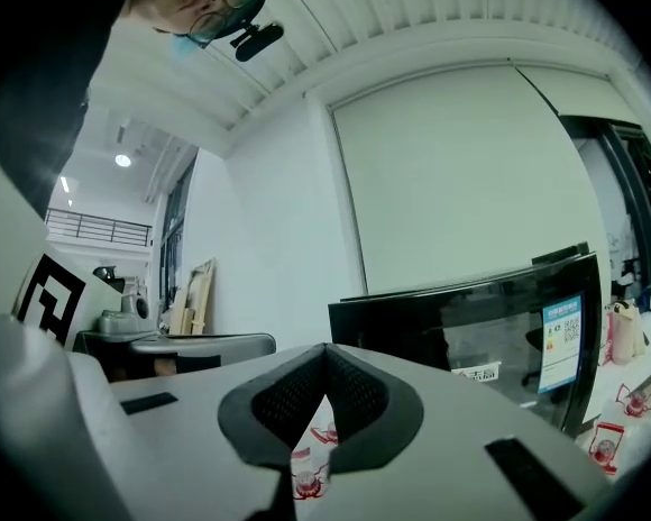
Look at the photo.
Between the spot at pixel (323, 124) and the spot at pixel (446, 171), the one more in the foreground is the spot at pixel (446, 171).
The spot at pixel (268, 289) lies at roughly 109.8 cm from the camera.
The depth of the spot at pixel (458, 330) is 16.1 cm.
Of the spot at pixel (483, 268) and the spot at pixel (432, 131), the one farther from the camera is the spot at pixel (432, 131).
